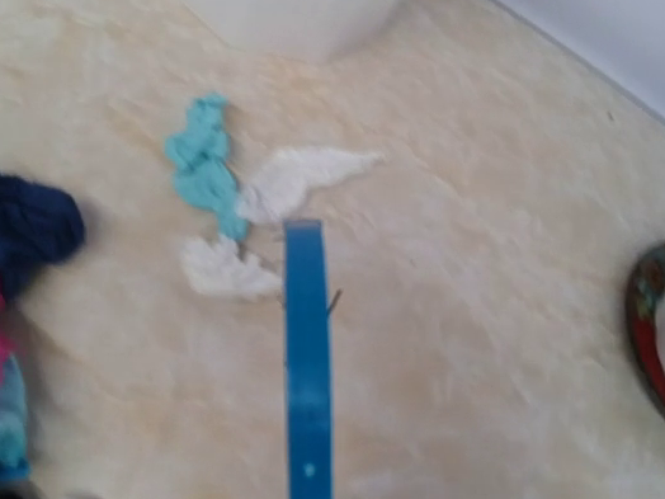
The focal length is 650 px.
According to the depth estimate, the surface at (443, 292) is 0.37 m from the camera.
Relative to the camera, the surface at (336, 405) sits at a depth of 0.31 m.
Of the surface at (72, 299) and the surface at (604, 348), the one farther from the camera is the surface at (604, 348).
